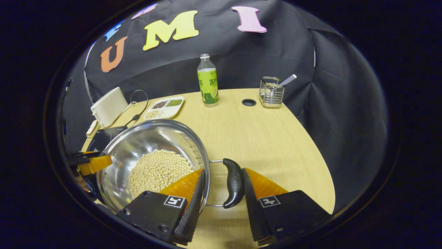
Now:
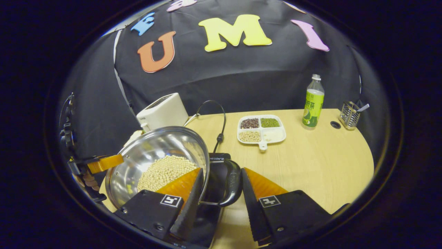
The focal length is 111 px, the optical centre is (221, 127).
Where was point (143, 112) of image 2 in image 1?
[95, 105]
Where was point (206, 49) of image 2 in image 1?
[144, 48]
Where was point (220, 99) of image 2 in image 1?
[153, 88]
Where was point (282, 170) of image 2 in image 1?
hidden
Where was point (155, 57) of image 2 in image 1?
[110, 59]
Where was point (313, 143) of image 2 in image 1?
[204, 117]
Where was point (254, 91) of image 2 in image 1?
[178, 78]
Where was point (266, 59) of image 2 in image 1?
[189, 48]
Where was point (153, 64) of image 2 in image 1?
[108, 65]
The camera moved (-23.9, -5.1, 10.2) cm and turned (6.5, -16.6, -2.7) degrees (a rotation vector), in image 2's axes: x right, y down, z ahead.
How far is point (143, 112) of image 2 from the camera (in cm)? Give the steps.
Match in image 1: (95, 105)
Lens distortion: too large to triangulate
Depth ~ 30.6 cm
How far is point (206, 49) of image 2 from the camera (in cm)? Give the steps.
Match in image 1: (144, 48)
Lens distortion: too large to triangulate
Depth ~ 45.9 cm
